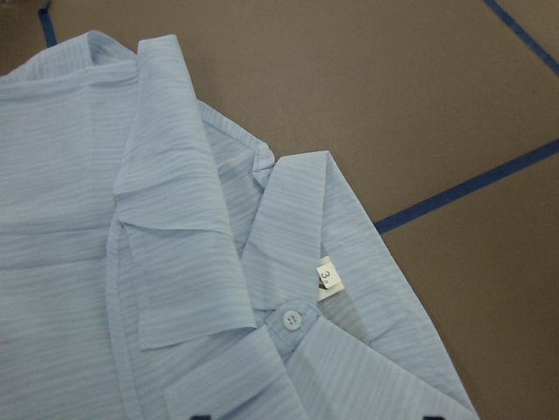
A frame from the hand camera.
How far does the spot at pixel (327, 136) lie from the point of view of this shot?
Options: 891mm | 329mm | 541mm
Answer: 329mm
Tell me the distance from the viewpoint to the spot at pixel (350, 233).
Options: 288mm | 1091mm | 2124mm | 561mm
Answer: 288mm
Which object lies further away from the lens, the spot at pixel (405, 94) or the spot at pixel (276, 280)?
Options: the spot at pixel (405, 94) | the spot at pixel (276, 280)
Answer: the spot at pixel (405, 94)
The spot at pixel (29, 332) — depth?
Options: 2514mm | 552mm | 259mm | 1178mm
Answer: 259mm
